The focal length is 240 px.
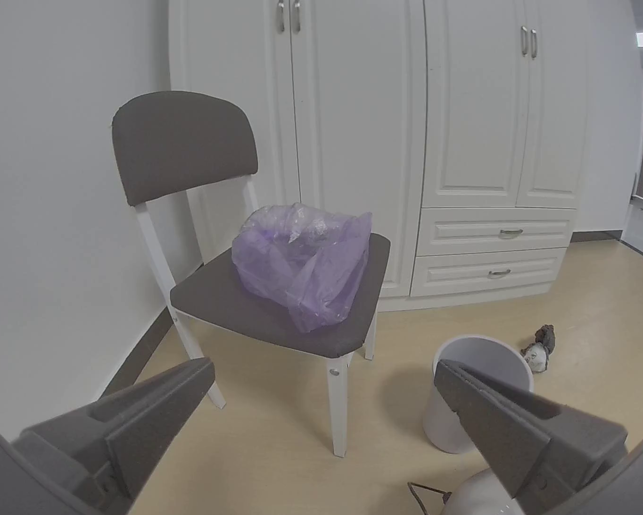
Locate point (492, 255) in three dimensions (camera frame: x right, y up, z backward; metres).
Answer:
(0.682, 0.002, -0.850)

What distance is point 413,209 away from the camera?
2.543 feet

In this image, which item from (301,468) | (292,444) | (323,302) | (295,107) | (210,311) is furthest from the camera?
(295,107)

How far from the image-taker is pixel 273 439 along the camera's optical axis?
0.555 m

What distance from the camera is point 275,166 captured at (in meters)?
0.720

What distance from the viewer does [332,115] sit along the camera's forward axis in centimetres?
64.4

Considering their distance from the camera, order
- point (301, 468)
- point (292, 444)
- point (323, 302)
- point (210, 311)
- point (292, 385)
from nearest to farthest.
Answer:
point (323, 302) → point (210, 311) → point (301, 468) → point (292, 444) → point (292, 385)

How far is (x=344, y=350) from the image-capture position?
30.3cm

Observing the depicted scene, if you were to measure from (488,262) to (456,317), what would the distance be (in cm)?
26.3

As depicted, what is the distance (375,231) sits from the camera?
818mm

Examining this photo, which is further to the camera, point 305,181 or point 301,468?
point 305,181

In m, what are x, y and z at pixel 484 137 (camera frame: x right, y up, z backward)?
(0.534, 0.388, -0.649)

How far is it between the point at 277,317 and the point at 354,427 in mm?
463

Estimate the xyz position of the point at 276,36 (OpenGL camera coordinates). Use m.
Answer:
(-0.132, 0.628, -0.533)

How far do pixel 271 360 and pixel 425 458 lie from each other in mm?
555

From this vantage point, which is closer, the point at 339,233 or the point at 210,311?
the point at 210,311

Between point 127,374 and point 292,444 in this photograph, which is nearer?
point 292,444

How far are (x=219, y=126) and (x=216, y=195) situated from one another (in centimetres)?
29.9

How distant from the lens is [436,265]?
0.876 metres

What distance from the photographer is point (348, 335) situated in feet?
1.015

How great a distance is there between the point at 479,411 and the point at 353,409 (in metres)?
0.684

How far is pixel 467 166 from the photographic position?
700 mm

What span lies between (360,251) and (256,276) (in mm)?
181
